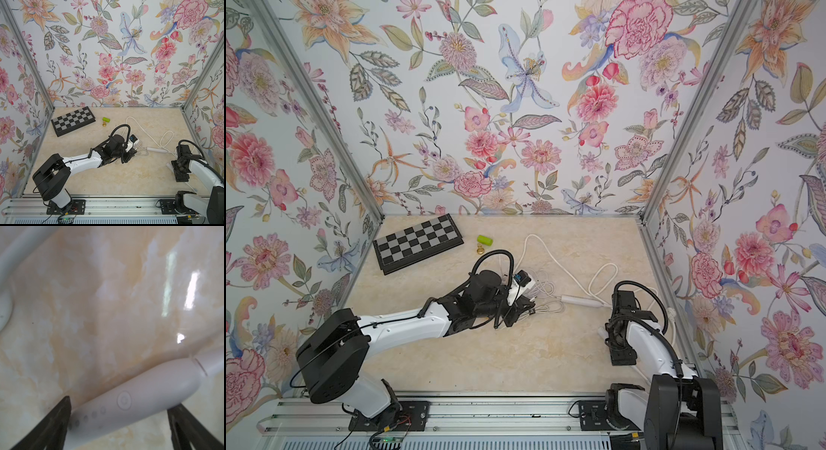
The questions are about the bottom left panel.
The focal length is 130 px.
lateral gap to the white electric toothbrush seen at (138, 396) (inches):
0.4 right
